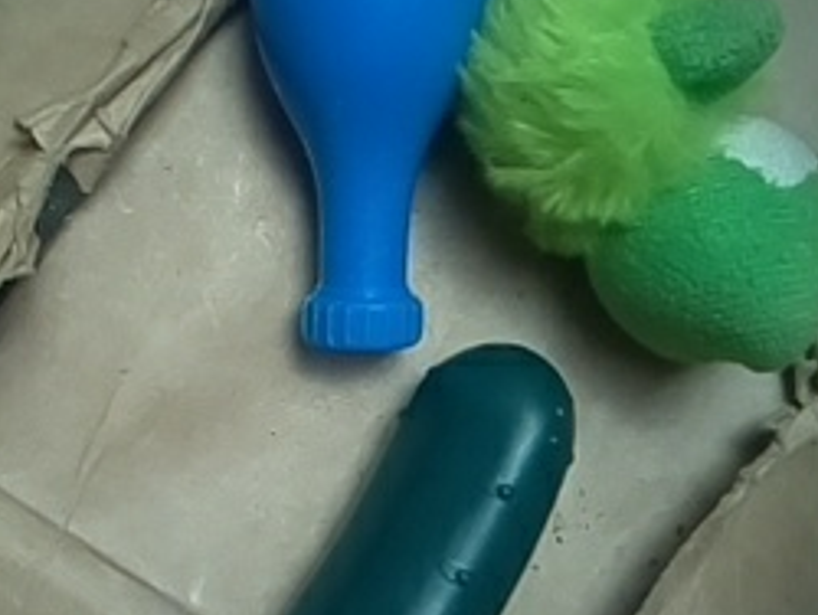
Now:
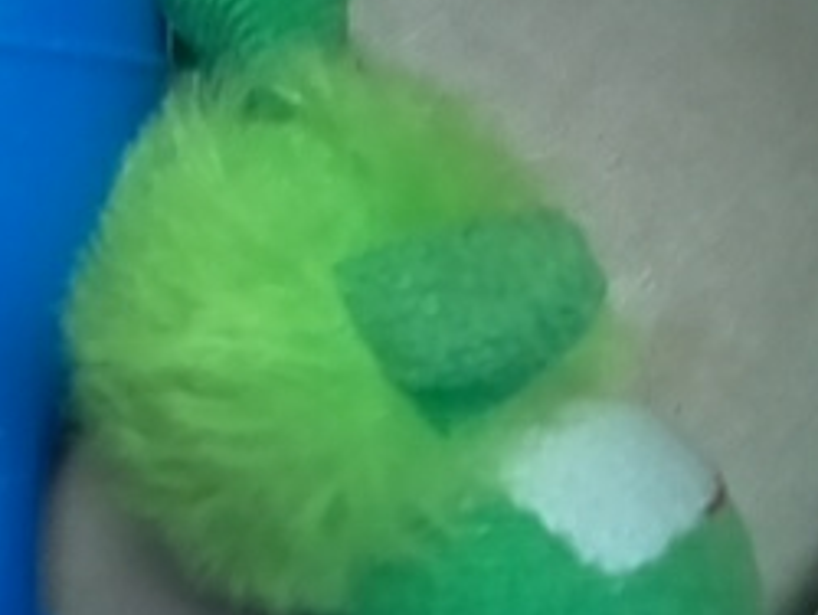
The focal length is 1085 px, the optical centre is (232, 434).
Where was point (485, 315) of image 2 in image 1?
[730, 38]
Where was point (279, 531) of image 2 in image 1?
[615, 166]
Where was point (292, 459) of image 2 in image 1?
[627, 122]
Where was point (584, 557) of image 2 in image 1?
[767, 180]
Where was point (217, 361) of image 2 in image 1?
[589, 70]
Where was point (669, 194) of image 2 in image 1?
hidden
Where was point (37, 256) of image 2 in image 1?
[451, 34]
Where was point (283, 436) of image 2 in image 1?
[622, 110]
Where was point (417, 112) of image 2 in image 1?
out of view
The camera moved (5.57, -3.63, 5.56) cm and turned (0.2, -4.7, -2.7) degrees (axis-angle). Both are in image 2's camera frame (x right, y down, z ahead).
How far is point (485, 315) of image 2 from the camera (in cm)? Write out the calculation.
Match in image 1: (730, 38)
Lens distortion: too large to triangulate
Estimated depth ≈ 6.3 cm
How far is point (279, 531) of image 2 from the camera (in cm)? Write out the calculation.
Match in image 1: (615, 166)
Lens distortion: small
Corrected for the turn = (615, 166) rotated by (-0.2, 4.7, 2.7) degrees = (731, 182)
Disparity in x = 731 - 279 = 452 px
Pixels from centre = 731 - 232 = 499 px
Depth = (focal length · move right - pixels from centre · move ahead) / disparity = (1085 · 5.57 - 499 · 5.56) / 452 = (6043.45 - 2774.44) / 452 = 3269.01 / 452 = 7.2 cm
